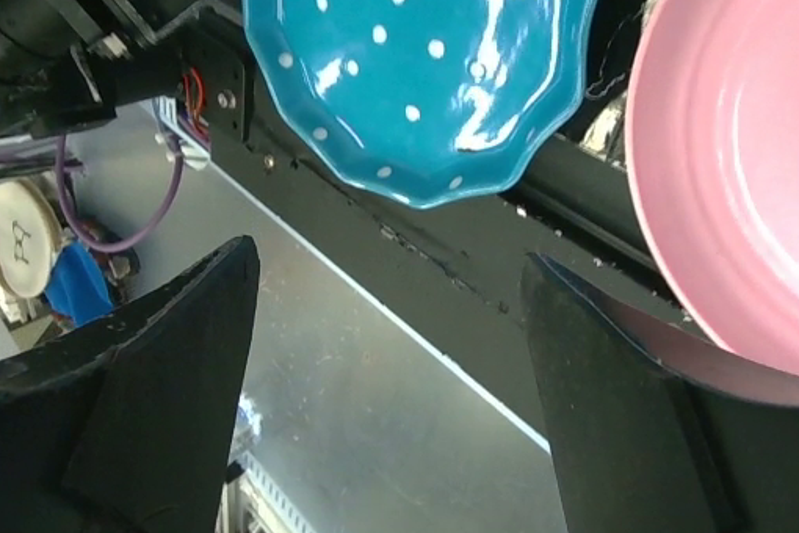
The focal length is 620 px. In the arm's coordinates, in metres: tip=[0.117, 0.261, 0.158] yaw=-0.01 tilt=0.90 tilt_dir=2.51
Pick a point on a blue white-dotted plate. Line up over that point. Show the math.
Blue white-dotted plate: at (417, 19)
Going straight down, the gripper lands at: (645, 134)
Gap right in the image: about -0.105 m
Gap up in the image: about 0.036 m
Image right, in the arm's axes = (cos(yaw), sin(yaw)) = (cos(-0.01), sin(-0.01)) = (1.000, -0.010)
Image up, in the arm's axes = (-sin(yaw), cos(yaw)) = (0.010, 1.000)
Move = gap right * image right + gap up * image up = -0.105 * (1.000, -0.010) + 0.036 * (0.010, 1.000) = (-0.105, 0.037) m
Target = tip + move = (0.117, 0.261) + (-0.105, 0.037) = (0.012, 0.298) m
Length of the move = sqrt((-0.105)^2 + 0.037^2) = 0.111 m
Lined up before moving (within 0.02 m)? 0.111 >= 0.02, so no
